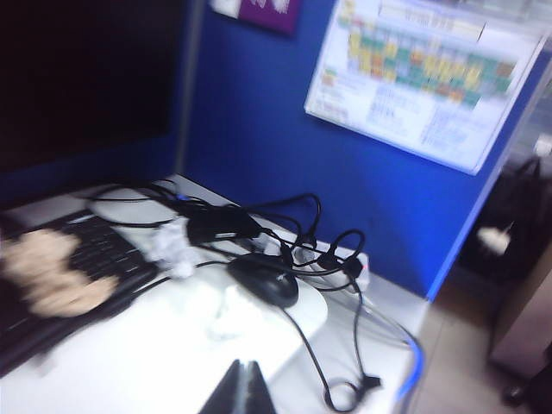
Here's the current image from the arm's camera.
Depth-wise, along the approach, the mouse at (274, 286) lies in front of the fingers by 13.1 in.
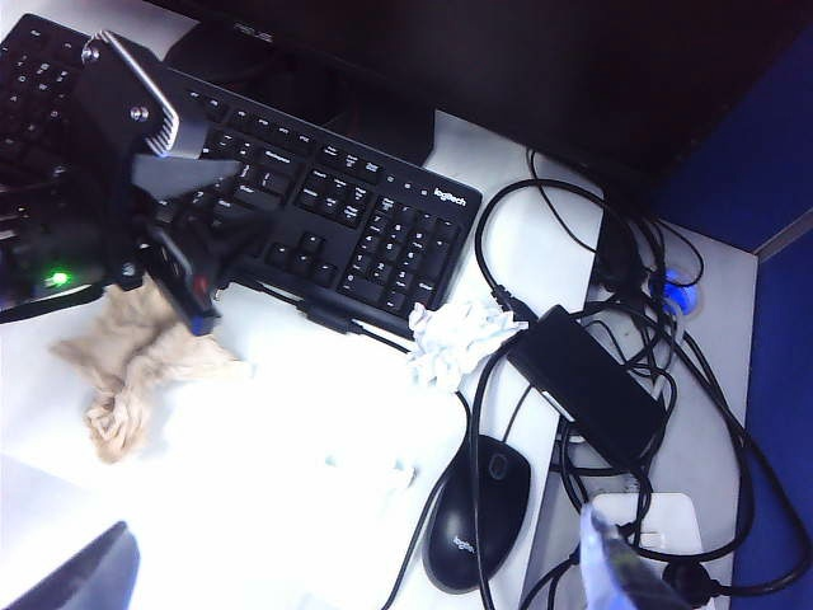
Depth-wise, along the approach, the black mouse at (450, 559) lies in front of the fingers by 7.2 in.
